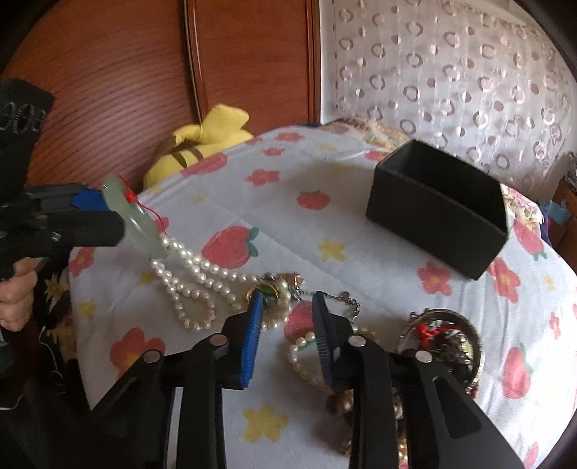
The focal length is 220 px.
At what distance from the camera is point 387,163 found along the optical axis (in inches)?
7.02

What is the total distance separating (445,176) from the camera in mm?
210

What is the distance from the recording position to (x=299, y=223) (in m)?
0.204

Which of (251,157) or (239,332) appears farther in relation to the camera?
(251,157)

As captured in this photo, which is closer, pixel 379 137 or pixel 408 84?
pixel 379 137

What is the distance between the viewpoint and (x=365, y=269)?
16.4 centimetres

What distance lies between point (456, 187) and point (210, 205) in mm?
291

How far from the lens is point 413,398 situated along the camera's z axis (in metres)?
0.053

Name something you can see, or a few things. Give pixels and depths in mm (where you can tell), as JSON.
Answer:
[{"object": "bangle", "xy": [139, 220]}, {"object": "green-stone gold pendant", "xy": [268, 290], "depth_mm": 146}, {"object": "open black box", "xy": [441, 207], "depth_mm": 138}]

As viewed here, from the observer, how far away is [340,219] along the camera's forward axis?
0.206 metres

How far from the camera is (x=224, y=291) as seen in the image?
15.6 cm

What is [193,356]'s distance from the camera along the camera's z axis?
2.55 inches

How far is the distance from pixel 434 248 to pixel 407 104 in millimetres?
1971

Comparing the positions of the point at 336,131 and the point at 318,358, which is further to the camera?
the point at 336,131

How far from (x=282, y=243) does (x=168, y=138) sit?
21.06 inches

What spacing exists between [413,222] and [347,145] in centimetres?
22.4

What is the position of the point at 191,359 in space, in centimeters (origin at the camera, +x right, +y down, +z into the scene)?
(-3.3, 4.0, 6.3)

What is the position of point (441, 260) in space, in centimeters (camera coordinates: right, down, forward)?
(13.6, 1.5, 16.1)
